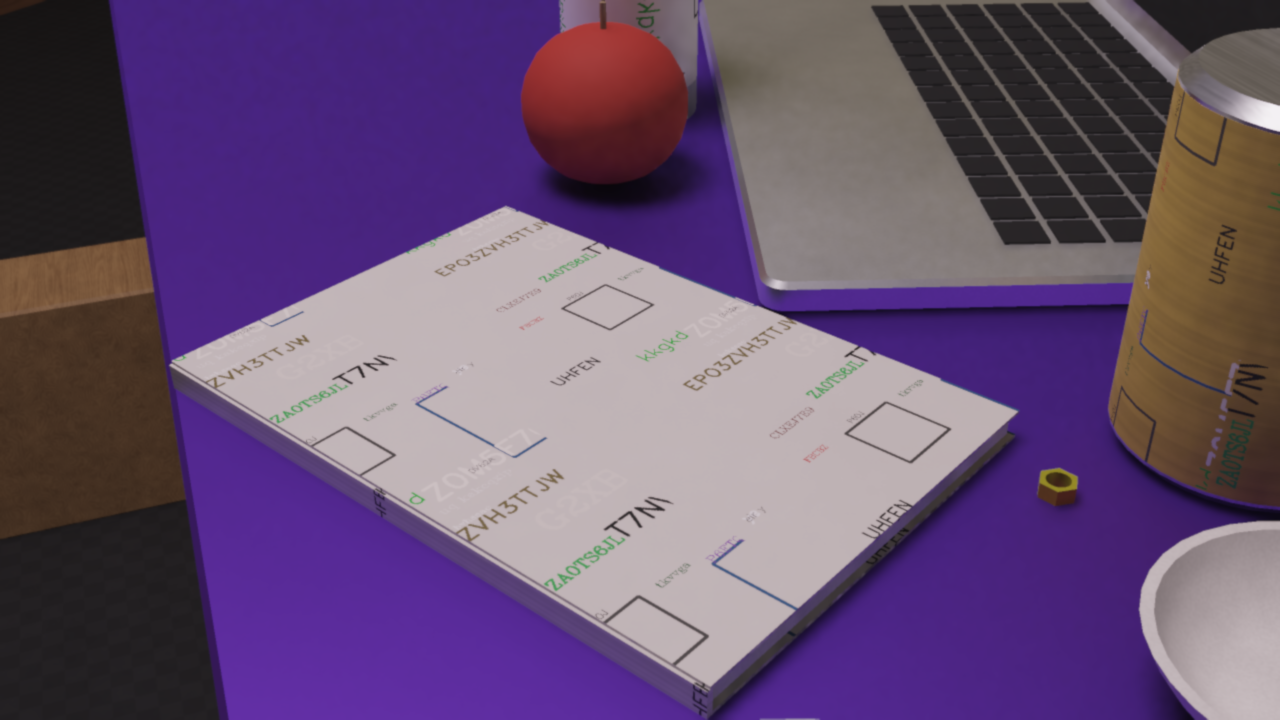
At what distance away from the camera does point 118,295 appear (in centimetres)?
167.4

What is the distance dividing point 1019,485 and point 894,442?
3.6 centimetres

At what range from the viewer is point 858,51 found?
2.095ft

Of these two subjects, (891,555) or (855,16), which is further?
(855,16)

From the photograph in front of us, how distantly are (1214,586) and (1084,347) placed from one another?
5.06 inches

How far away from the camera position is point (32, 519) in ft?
5.844

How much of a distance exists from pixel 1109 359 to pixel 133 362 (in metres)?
1.511

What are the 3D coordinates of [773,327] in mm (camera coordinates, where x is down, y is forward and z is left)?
(-10, 430, -42)

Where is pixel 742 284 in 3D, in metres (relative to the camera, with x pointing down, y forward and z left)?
(-0.026, 0.473, -0.035)

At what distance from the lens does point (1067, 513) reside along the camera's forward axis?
0.365 meters

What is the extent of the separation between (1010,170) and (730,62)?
0.158 metres

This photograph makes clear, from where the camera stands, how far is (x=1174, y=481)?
369 mm

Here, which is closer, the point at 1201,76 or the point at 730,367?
the point at 1201,76

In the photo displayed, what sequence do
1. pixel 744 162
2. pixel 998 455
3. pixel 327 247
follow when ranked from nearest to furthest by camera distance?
pixel 998 455 → pixel 327 247 → pixel 744 162

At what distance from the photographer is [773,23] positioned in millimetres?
674

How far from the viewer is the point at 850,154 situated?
0.537 meters

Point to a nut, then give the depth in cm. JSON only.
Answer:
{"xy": [1057, 487], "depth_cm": 36.6}

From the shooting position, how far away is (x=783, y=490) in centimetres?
35.9
